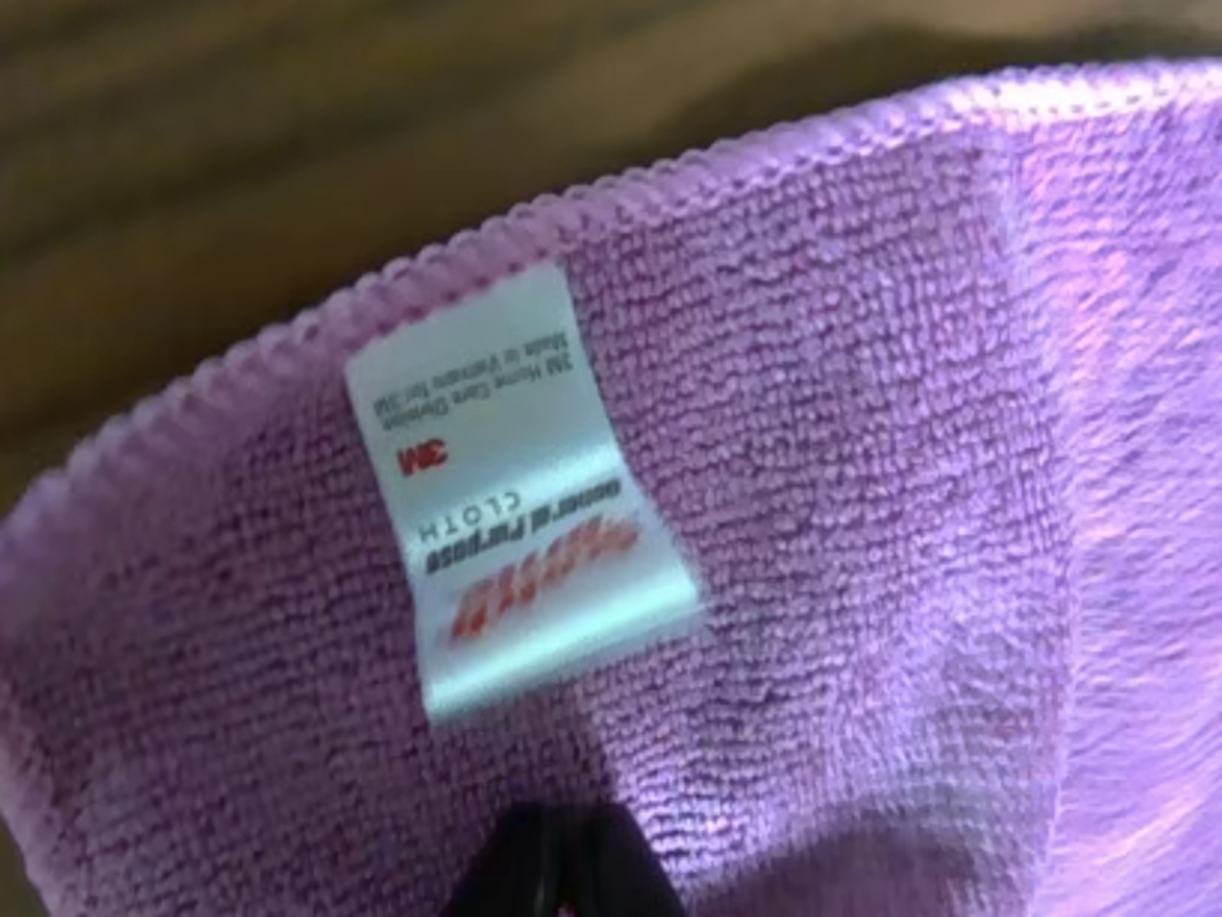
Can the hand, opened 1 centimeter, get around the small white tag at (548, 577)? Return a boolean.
False
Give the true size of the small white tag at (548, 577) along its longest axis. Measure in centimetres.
3.6 centimeters.
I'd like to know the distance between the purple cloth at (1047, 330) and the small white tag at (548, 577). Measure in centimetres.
5.9 centimeters.
